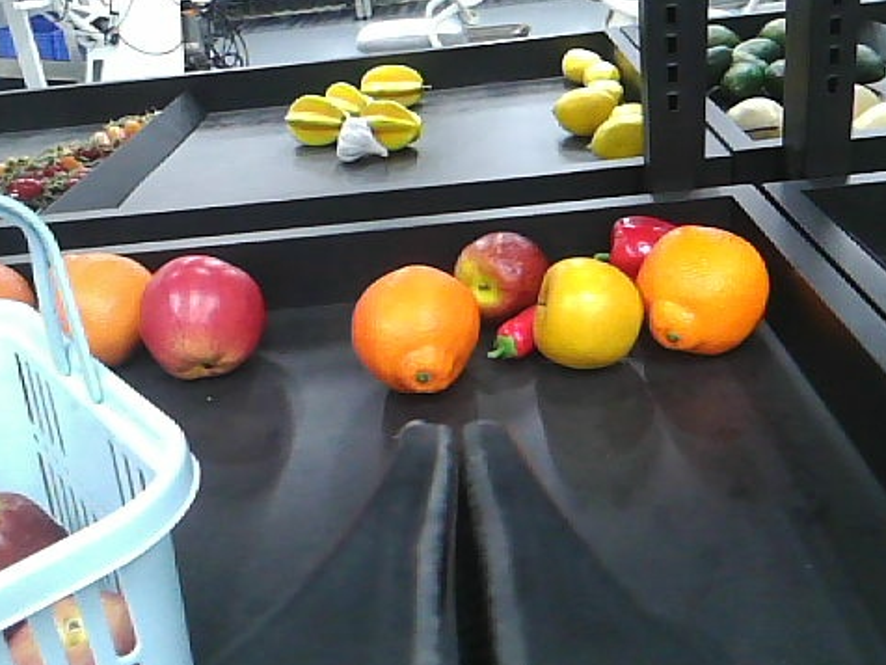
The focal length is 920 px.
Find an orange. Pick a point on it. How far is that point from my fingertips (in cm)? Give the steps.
Where the fingertips would meet: at (458, 503), depth ≈ 12.0 cm
Orange: at (416, 326), depth ≈ 64.3 cm
Forward = object depth - fingertip depth = 64.3 - 12.0 = 52.3 cm
Right of the fingertips ≈ -2.9 cm
Down from the fingertips ≈ 0.7 cm
Total distance = sqrt(forward^2 + right^2 + down^2) = sqrt(52.3^2 + (-2.9)^2 + 0.7^2) = 52.4 cm
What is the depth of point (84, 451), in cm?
45.9
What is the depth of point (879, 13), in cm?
143.0
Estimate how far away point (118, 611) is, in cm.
39.8
